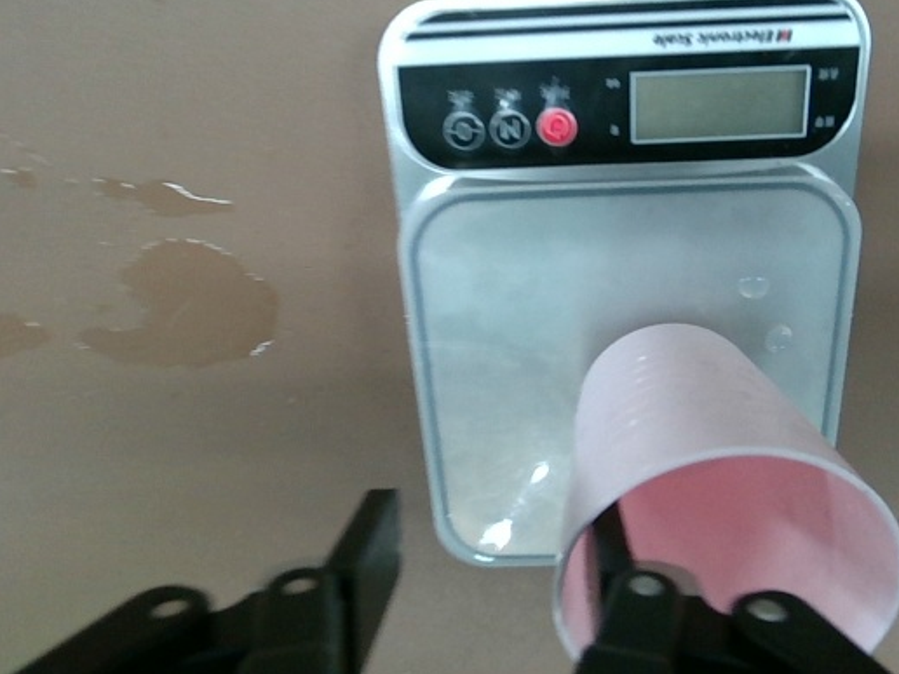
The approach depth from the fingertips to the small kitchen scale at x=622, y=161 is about 5.8cm.
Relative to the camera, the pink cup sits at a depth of 21.0cm.
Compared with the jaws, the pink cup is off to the right.
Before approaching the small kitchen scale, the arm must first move 3.9cm right and 9.3cm up.
